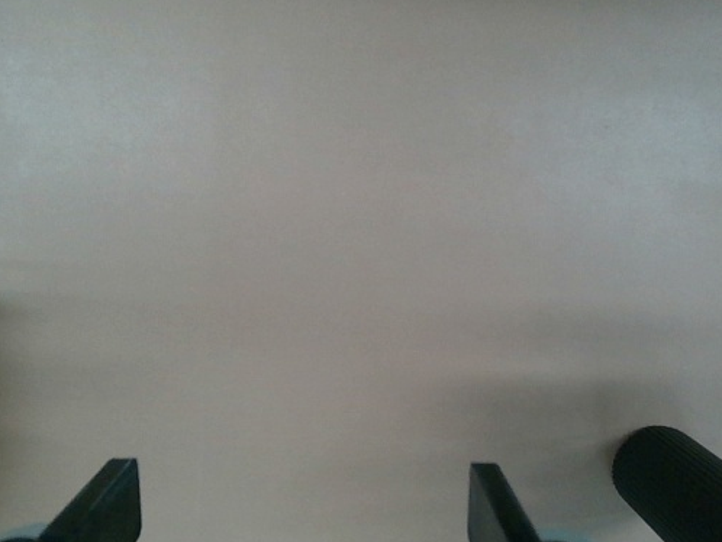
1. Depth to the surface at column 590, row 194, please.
About 563 millimetres
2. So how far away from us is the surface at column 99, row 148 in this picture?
About 531 millimetres
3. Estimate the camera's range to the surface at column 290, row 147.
About 540 millimetres
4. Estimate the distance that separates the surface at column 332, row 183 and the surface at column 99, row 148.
About 227 millimetres
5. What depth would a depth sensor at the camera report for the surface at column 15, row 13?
About 509 millimetres
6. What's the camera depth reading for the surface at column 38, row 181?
About 532 millimetres
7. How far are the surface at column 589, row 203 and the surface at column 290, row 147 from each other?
About 301 millimetres
